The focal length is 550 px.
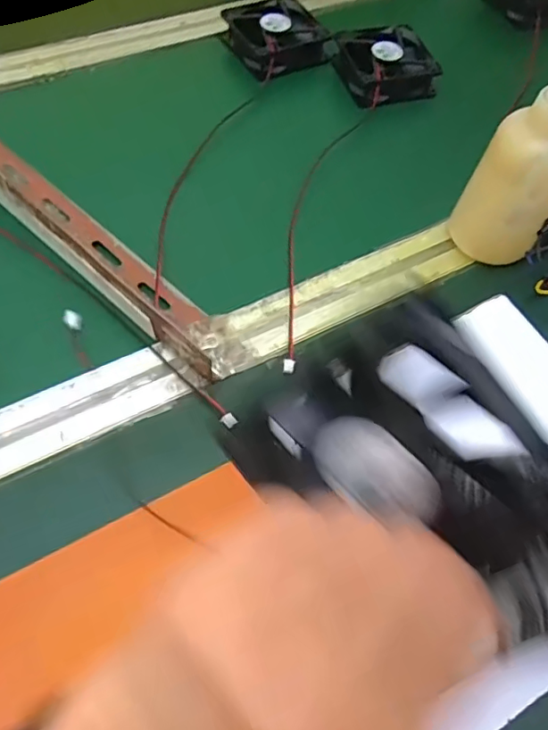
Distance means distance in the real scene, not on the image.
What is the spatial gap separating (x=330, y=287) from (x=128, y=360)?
5.82 inches

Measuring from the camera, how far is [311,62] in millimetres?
537

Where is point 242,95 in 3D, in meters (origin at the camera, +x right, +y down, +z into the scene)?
(-0.031, -0.270, 0.560)

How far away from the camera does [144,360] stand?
354 millimetres

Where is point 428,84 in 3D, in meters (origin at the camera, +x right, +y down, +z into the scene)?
(0.143, -0.259, 0.513)

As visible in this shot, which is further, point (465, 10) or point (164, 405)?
point (465, 10)

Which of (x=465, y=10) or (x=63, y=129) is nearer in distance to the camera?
(x=63, y=129)

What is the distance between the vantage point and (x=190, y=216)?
56.7 centimetres

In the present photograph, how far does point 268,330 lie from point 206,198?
0.852ft

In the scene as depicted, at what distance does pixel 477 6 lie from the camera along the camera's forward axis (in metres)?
0.610

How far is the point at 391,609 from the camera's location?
5.09 inches

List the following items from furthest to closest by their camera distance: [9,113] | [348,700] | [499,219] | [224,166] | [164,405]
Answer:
[224,166]
[9,113]
[499,219]
[164,405]
[348,700]

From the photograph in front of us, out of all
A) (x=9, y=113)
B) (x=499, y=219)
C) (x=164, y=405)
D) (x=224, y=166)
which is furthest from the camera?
(x=224, y=166)

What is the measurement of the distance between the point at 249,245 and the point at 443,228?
227 mm

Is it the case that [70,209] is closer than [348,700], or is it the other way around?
[348,700]

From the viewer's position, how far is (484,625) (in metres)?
0.133

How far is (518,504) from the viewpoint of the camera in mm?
194

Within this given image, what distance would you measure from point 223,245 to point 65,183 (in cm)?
16.1

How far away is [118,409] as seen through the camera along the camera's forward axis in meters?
0.337

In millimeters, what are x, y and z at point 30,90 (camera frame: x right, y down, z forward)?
(-214, -242, 497)

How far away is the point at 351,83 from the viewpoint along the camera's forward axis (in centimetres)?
51.6

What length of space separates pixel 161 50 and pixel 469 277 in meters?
0.363

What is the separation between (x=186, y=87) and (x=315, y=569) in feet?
1.759
